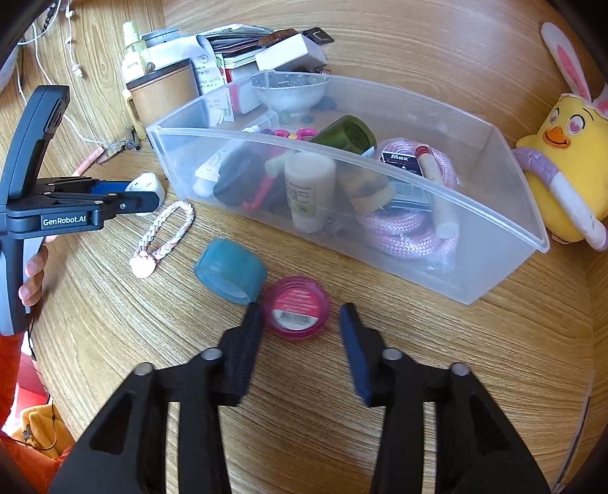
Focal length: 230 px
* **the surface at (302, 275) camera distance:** 144 millimeters
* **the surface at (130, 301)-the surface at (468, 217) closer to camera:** The surface at (468, 217)
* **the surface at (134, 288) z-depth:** 142 millimeters
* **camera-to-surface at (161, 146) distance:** 142 millimeters
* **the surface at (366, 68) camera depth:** 242 millimeters
